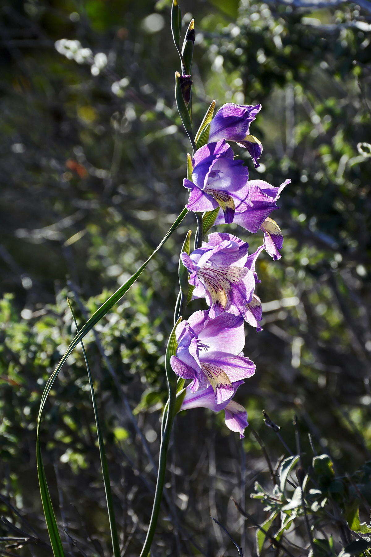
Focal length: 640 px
Checking: how far is the long narrow leaf at (53, 378) from my camera right now? No need to be exact.
The camera is 40 centimetres from the long narrow leaf at (53, 378).

Estimate the distance between the camera and the purple flower at (212, 353). No need to be exact.
Maybe 42 centimetres.

does the spot at (227, 330) exceed 78 centimetres in distance from the camera
True or false?
false

